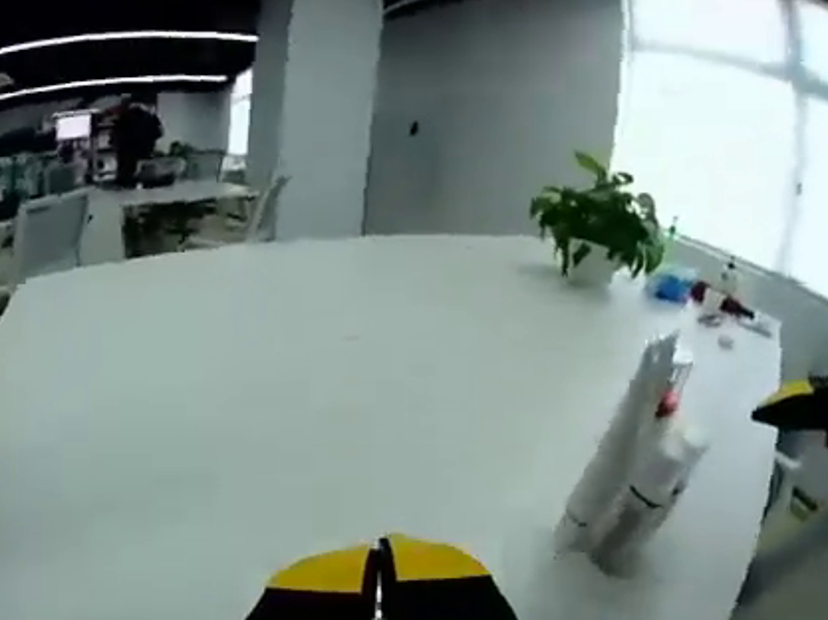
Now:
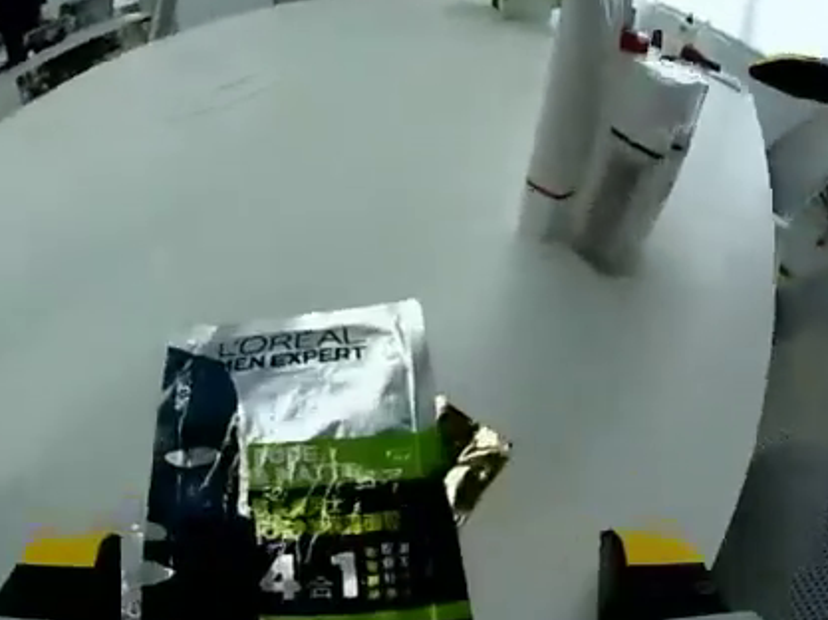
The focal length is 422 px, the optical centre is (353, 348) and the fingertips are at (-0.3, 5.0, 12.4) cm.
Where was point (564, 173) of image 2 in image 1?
[592, 509]
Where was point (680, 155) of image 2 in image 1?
[677, 496]
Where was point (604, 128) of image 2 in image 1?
[626, 483]
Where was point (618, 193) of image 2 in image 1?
[626, 527]
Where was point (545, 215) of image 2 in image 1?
[572, 533]
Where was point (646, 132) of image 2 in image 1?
[652, 489]
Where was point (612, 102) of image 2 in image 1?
[636, 464]
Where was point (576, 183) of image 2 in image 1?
[599, 515]
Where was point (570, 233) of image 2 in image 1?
[589, 545]
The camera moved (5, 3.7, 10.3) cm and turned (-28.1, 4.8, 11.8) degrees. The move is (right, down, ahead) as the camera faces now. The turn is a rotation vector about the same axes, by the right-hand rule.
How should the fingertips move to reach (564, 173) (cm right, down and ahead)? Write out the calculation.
In image 1: (592, 509)
Lens distortion: too large to triangulate
Depth ≈ 18.7 cm
Right of the camera ≈ 11.1 cm
Down from the camera ≈ -9.1 cm
From the fingertips = (right, down, depth) − fingertips = (11.1, -9.1, 18.7) − (-0.3, 5.0, 12.4) = (11.4, -14.1, 6.3) cm
Between the fingers? no
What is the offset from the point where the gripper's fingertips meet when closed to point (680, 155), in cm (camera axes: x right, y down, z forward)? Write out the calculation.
In image 1: (677, 496)
Lens distortion: too large to triangulate
Depth ≈ 15.4 cm
Right of the camera ≈ 17.2 cm
Down from the camera ≈ -10.1 cm
From the fingertips = (right, down, depth) − fingertips = (17.2, -10.1, 15.4) − (-0.3, 5.0, 12.4) = (17.5, -15.1, 3.0) cm
Between the fingers? no
